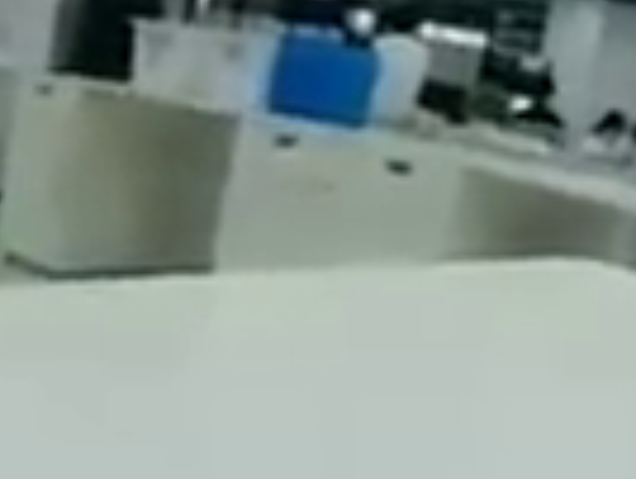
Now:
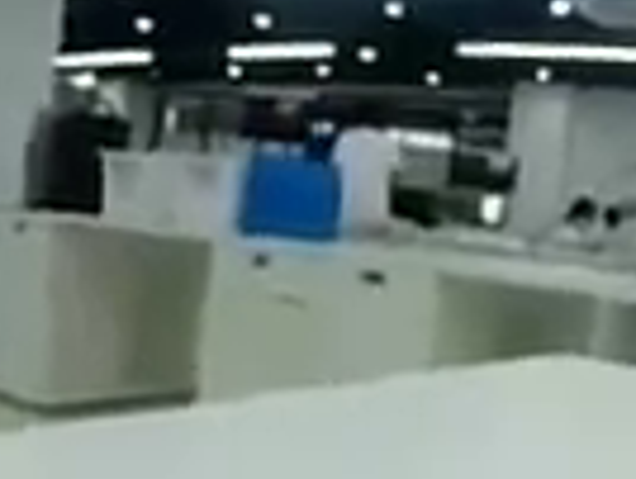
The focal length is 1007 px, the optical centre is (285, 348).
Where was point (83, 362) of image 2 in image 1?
[100, 229]
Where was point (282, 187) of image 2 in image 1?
[313, 70]
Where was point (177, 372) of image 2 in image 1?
[195, 246]
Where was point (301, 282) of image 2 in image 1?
[326, 166]
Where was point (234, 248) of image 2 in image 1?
[261, 127]
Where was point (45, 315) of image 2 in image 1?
[65, 179]
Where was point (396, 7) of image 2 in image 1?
out of view
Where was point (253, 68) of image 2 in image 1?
out of view
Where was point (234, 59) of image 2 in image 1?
out of view
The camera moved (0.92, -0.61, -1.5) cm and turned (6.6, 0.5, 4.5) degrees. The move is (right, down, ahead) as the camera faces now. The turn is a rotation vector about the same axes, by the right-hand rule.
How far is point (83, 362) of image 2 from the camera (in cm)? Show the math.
Match in image 1: (100, 229)
Lens distortion: small
With the camera's turn undone = (100, 229) rotated by (-6.6, -0.5, -4.5) degrees = (88, 360)
Shift in x = 88 - 83 = 5 px, too small to triangulate
Depth by eye ≈ 336.1 cm
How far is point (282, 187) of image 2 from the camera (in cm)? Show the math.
Match in image 1: (313, 70)
Lens distortion: too large to triangulate
Depth by eye ≈ 299.0 cm
